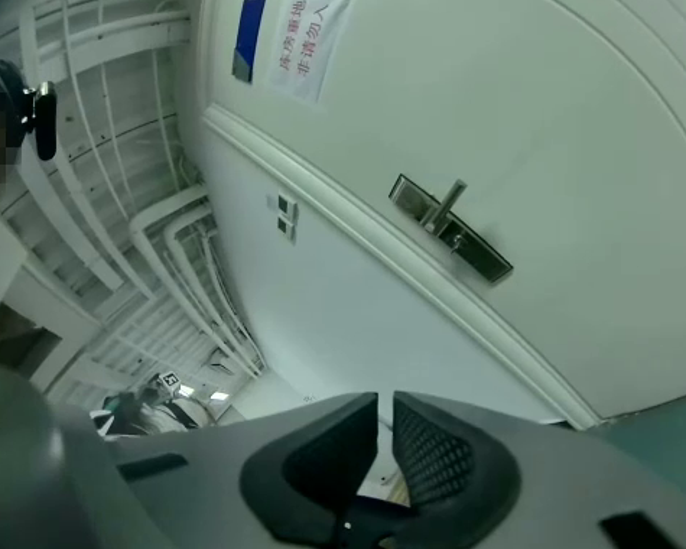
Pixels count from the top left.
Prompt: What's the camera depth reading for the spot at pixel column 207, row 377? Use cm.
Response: About 348.5 centimeters from the camera.

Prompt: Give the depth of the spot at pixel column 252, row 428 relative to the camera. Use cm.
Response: 6.7 centimeters.

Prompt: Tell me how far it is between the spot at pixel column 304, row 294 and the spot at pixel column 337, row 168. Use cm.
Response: Straight line: 76.4 centimeters.

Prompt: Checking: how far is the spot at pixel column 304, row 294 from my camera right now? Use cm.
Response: Maybe 119.7 centimeters.

